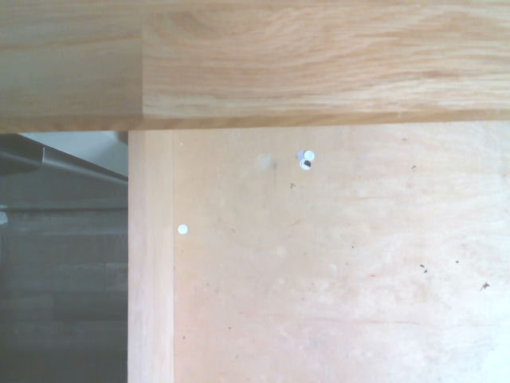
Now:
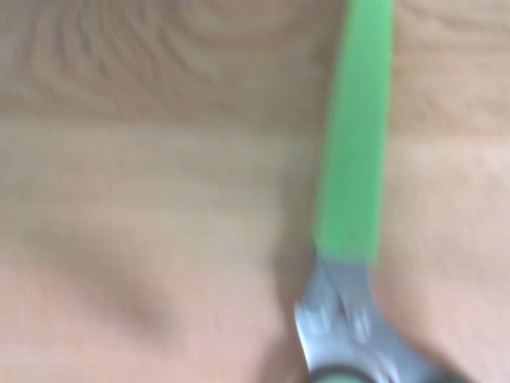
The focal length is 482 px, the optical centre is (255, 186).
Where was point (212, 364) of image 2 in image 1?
out of view
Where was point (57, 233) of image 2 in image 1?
out of view
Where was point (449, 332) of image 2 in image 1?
out of view
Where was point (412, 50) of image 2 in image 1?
out of view
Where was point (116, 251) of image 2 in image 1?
out of view
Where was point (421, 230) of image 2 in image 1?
out of view
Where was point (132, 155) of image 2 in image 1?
out of view
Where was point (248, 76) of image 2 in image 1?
out of view
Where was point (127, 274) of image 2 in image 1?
out of view
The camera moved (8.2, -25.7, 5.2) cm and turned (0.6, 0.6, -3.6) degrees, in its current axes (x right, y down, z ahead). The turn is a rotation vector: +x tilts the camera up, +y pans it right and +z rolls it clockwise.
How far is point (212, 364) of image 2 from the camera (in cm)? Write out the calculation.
In image 1: out of view, so can't triangulate
Depth by eye: about 18.4 cm
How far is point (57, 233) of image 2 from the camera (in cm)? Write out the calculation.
In image 1: out of view, so can't triangulate
Depth by eye: about 18.8 cm
